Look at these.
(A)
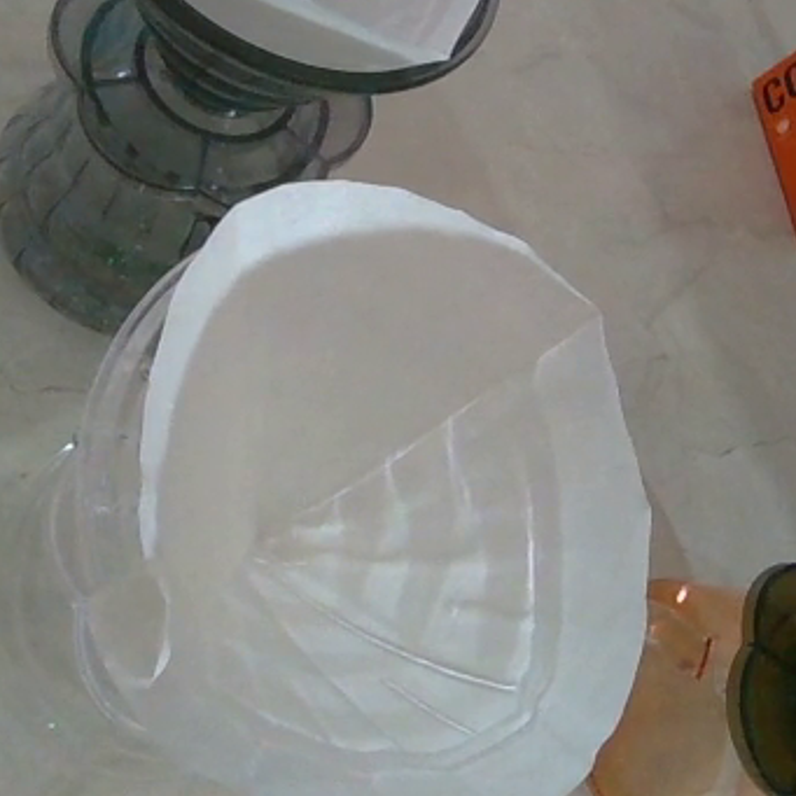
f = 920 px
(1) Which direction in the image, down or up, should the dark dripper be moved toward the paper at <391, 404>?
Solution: down
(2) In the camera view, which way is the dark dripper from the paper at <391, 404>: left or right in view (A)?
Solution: left
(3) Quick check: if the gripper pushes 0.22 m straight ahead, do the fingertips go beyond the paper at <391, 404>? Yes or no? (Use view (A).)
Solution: yes
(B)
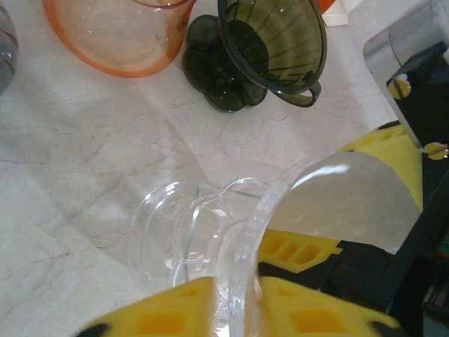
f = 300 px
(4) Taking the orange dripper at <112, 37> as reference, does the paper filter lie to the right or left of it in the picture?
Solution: right
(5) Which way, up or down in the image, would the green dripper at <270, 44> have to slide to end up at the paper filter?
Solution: down
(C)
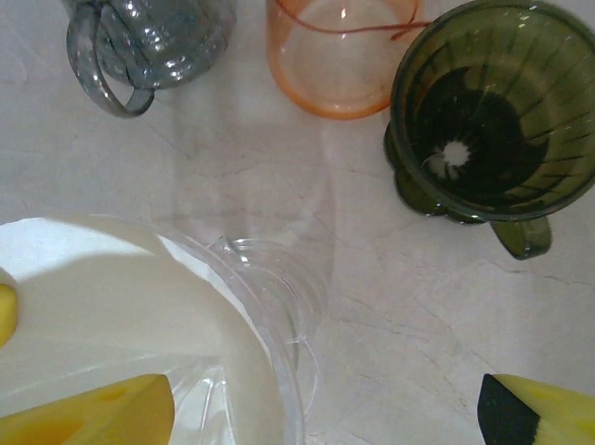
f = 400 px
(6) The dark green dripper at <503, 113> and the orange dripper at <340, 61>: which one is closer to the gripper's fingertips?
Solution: the dark green dripper
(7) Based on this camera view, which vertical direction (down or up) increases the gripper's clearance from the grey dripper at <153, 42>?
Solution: down
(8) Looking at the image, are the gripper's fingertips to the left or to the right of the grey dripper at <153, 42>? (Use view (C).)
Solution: right
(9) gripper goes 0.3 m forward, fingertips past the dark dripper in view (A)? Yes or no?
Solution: yes
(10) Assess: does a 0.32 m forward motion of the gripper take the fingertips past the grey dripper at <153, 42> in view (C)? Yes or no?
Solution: yes
